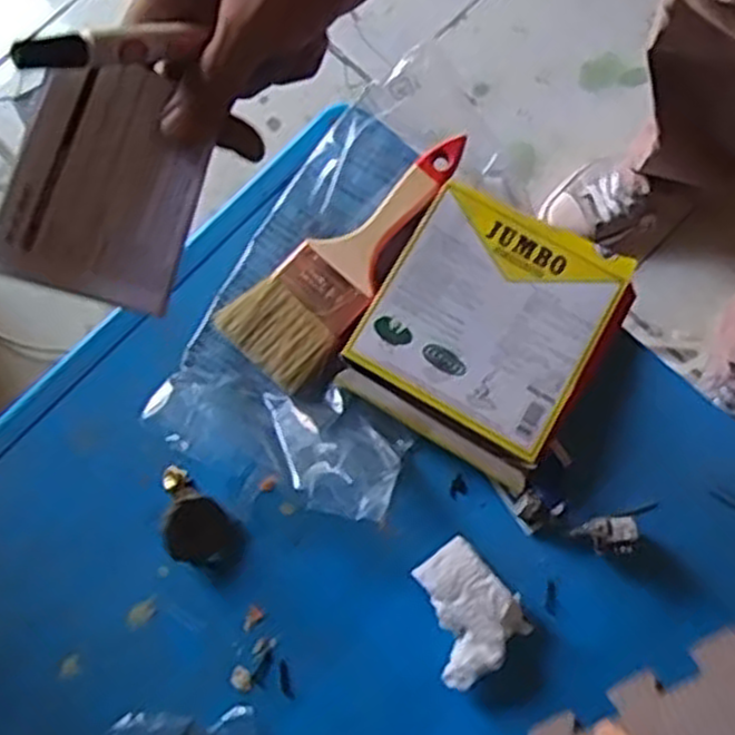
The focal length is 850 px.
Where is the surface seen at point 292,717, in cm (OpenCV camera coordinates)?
(-4.4, 20.6, 52.5)

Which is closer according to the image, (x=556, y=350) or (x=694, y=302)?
(x=556, y=350)

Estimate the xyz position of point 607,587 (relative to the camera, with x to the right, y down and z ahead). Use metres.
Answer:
(0.149, 0.135, 0.531)

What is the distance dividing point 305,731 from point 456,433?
195 millimetres

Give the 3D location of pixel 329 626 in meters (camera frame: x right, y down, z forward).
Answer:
(-0.023, 0.158, 0.538)

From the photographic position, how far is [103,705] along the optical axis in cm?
53.2

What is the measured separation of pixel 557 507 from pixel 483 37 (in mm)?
763

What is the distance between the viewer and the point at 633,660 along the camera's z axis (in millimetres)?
516

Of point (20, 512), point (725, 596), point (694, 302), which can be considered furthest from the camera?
point (694, 302)

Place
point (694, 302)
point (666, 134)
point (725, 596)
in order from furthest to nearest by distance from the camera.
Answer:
point (694, 302) > point (666, 134) > point (725, 596)

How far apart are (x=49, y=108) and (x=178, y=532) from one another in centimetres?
27.0

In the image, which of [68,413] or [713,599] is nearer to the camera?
[713,599]

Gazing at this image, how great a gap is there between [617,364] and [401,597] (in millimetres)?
201

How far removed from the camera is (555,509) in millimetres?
537

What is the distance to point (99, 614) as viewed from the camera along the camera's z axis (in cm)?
54.7

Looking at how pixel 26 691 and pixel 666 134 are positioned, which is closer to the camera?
pixel 26 691

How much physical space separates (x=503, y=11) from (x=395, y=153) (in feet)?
2.058

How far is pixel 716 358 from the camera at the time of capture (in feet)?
3.020

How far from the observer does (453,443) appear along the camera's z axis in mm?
530

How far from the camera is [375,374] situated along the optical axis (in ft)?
1.748

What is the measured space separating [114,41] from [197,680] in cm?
37.1

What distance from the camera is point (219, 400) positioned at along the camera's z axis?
0.537 m

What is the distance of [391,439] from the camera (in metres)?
0.551
